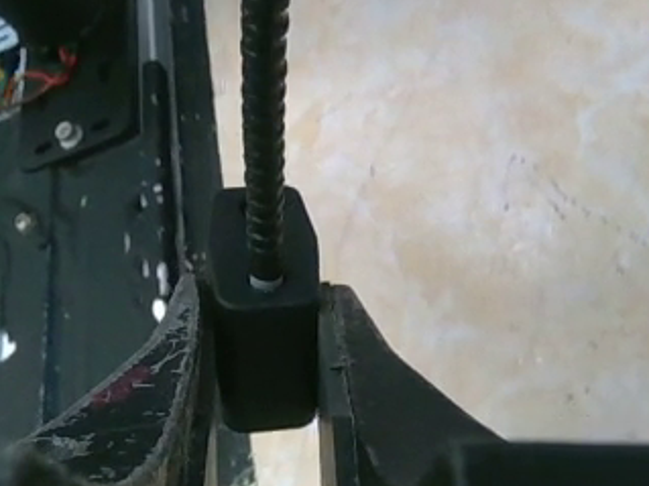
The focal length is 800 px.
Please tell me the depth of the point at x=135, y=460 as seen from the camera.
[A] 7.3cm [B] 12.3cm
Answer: [A] 7.3cm
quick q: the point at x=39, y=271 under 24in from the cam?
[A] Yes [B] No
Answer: [A] Yes
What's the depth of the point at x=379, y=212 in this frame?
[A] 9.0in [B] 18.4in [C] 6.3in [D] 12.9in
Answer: [D] 12.9in
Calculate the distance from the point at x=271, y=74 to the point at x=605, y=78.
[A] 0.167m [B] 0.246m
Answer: [B] 0.246m
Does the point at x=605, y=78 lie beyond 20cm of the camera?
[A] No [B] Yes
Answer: [B] Yes
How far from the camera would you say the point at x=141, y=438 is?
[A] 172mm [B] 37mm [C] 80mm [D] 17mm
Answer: [C] 80mm
